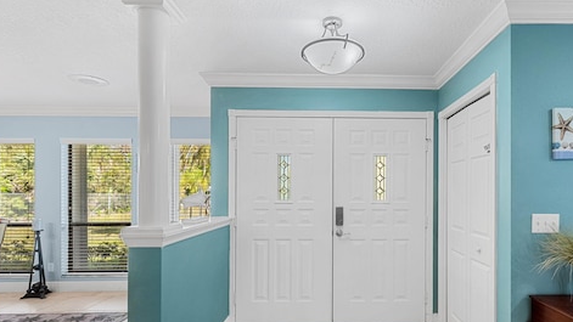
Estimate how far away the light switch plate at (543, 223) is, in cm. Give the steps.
Opposite edges: (531, 223), (559, 223)
Actual size ≈ 17.3 cm
Apparent size = 559 - 531 = 28 px
Focal length ≈ 390 px
Distance from the camera = focal length · actual size / apparent size = 390 · 17.3 / 28 = 241.0 cm
